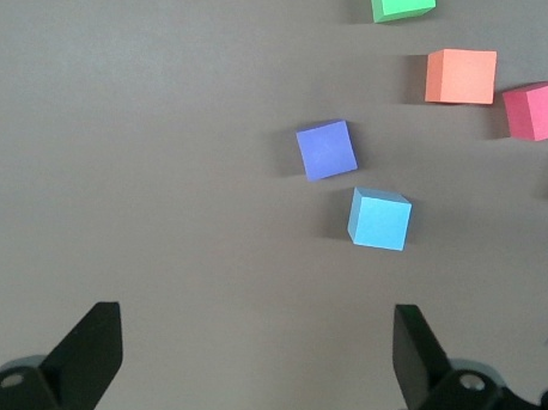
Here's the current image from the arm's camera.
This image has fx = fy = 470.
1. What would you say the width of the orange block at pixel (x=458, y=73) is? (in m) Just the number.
0.077
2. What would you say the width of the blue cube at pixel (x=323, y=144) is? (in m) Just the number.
0.060
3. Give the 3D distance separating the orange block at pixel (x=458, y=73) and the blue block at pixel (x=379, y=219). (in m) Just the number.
0.193
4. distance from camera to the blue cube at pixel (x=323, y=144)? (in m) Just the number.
0.544
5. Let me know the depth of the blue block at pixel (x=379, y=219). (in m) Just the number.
0.550
